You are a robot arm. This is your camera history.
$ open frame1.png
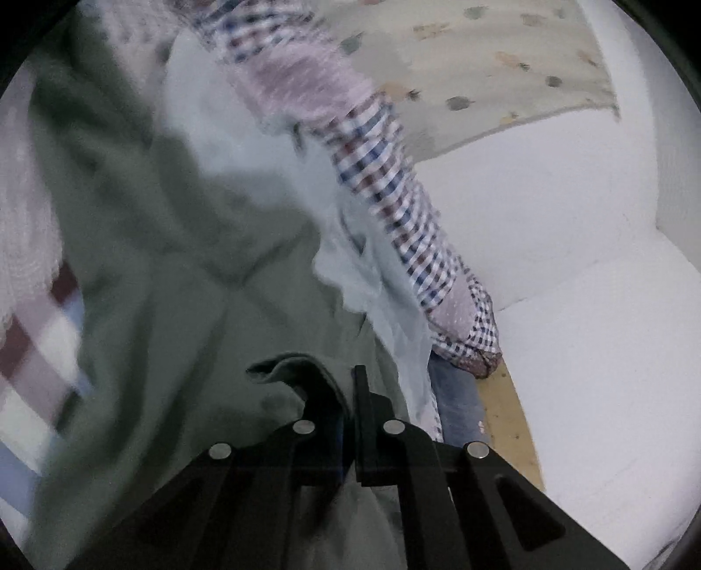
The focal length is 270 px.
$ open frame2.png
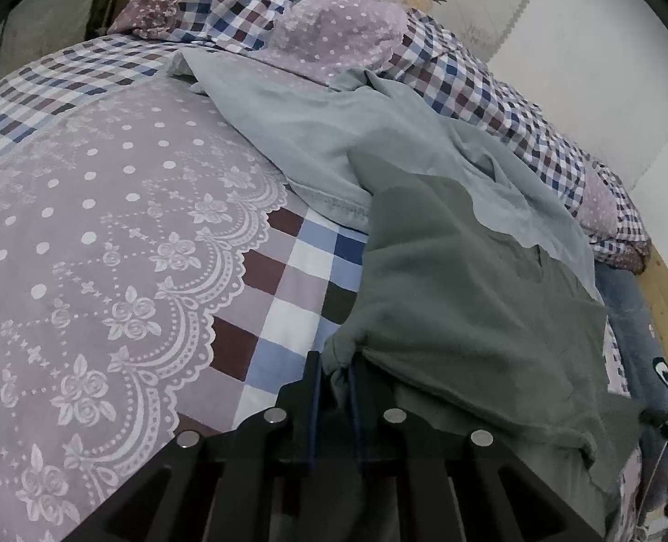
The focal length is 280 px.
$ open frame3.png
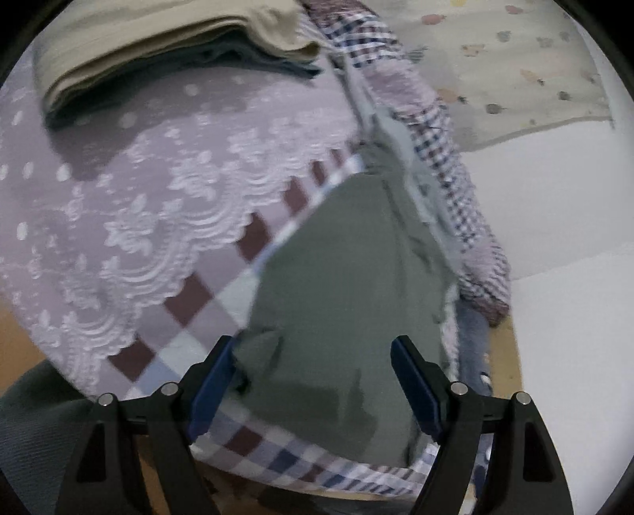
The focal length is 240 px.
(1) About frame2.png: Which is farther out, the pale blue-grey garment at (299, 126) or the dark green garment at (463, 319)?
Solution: the pale blue-grey garment
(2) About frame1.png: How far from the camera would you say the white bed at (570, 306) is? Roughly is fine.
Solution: 1245 mm
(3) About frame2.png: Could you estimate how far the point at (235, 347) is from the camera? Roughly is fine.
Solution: 111 mm
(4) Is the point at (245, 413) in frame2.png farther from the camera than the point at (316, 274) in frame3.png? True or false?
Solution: false
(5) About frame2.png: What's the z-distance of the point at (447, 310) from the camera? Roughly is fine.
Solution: 141 mm
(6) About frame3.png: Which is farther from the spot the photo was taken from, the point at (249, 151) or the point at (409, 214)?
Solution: the point at (409, 214)
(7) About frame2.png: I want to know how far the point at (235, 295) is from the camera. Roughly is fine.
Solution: 127 mm
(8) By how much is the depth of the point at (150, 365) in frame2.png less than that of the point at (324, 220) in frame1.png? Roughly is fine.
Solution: 337 mm
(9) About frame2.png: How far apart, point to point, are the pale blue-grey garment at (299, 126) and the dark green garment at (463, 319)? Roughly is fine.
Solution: 211 mm
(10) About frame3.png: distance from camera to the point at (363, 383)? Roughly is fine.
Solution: 196 mm
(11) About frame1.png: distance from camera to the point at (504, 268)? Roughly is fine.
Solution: 1329 mm
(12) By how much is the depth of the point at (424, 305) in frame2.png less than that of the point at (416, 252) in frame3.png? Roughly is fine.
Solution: 290 mm
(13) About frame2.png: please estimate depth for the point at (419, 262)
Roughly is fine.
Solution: 155 mm
